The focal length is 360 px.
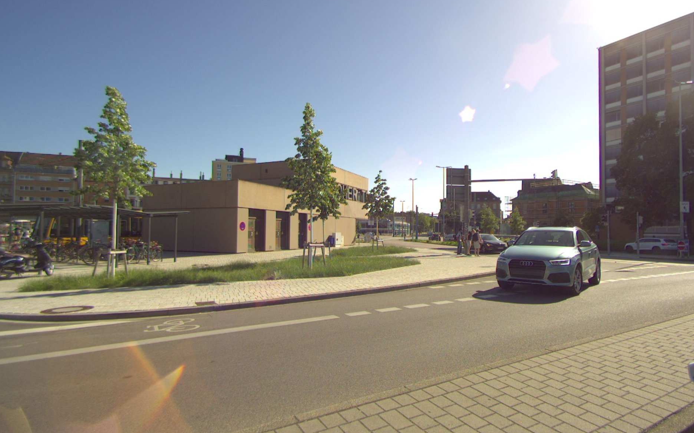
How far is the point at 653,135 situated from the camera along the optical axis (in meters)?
41.5

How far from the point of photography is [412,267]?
14003 millimetres

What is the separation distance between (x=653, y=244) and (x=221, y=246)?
40308 millimetres

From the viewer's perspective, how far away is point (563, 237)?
10.1m

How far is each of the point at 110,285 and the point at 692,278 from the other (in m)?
16.7

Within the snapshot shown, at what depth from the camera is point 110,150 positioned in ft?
37.1

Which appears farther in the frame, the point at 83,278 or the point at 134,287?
the point at 83,278

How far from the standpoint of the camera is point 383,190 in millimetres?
26997

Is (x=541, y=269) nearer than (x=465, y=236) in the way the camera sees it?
Yes

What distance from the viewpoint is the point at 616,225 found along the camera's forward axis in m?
59.5

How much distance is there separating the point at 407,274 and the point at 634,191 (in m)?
42.9

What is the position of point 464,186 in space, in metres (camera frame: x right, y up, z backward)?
(8.42, 2.08, -26.09)

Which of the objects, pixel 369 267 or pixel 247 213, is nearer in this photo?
pixel 369 267

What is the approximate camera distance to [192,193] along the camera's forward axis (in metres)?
25.0

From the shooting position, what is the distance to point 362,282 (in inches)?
386

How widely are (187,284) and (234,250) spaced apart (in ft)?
45.6

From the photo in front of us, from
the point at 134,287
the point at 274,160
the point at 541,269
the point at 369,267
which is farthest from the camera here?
the point at 274,160

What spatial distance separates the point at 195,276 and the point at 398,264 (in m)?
7.99

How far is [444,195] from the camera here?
26.3 m

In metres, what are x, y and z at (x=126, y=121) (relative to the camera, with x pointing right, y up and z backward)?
(-7.15, 2.98, -11.96)

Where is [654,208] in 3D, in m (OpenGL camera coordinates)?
(38.20, 0.91, -44.67)

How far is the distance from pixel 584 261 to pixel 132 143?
43.0 feet

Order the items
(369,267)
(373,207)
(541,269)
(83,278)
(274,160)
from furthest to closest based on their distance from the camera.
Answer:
(274,160)
(373,207)
(369,267)
(83,278)
(541,269)
